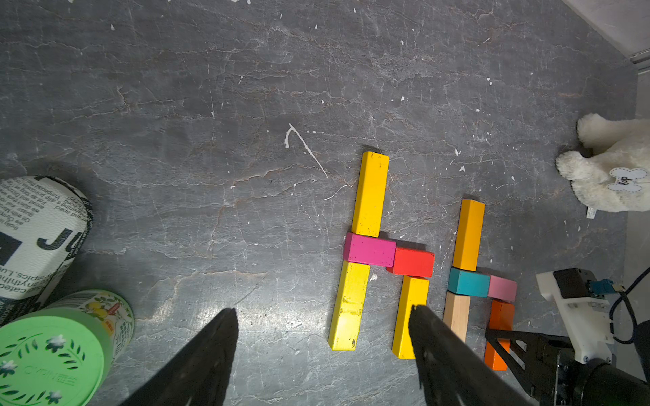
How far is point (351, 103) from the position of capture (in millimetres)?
271

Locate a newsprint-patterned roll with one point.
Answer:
[34,232]

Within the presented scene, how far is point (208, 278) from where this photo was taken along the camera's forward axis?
21.8 centimetres

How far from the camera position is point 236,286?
0.740 feet

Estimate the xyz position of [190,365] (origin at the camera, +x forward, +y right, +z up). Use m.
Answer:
(0.065, -0.038, -0.046)

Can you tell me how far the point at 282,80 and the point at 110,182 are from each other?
0.18 m

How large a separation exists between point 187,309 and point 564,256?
595mm

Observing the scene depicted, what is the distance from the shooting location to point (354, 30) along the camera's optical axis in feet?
0.90

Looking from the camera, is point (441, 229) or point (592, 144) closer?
point (441, 229)

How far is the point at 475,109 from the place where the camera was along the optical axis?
0.34 m

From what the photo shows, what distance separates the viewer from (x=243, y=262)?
0.749 feet

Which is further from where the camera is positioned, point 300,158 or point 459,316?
point 459,316

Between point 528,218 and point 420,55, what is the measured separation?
1.008 ft

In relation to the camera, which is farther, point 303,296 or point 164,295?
point 303,296

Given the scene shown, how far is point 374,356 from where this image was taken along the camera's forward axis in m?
0.28

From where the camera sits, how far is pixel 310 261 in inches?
9.89

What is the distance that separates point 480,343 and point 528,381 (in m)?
0.08

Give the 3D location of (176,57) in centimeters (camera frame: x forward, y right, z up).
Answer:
(21.2, -13.9, 12.0)
